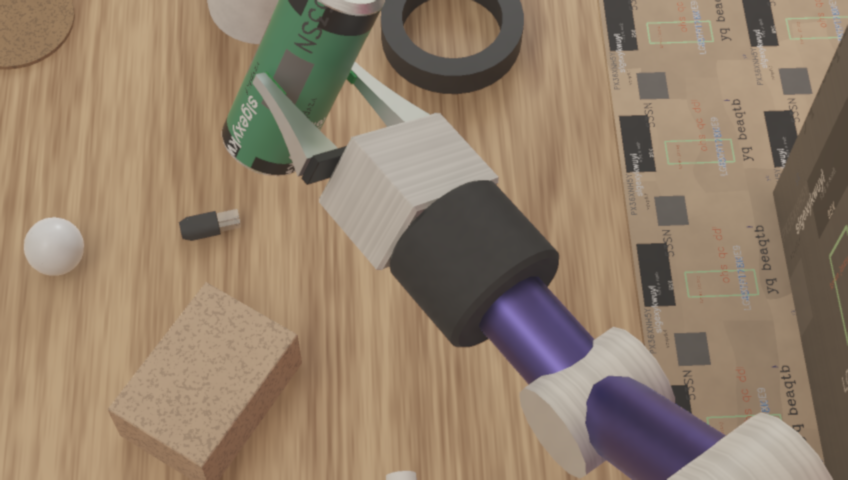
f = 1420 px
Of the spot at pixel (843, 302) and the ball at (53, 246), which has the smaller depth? the ball at (53, 246)
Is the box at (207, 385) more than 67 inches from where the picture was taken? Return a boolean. false
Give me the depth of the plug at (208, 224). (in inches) ~39.1 inches
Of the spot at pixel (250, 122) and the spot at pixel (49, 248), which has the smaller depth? the spot at pixel (250, 122)
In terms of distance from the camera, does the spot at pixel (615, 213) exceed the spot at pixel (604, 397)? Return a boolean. true
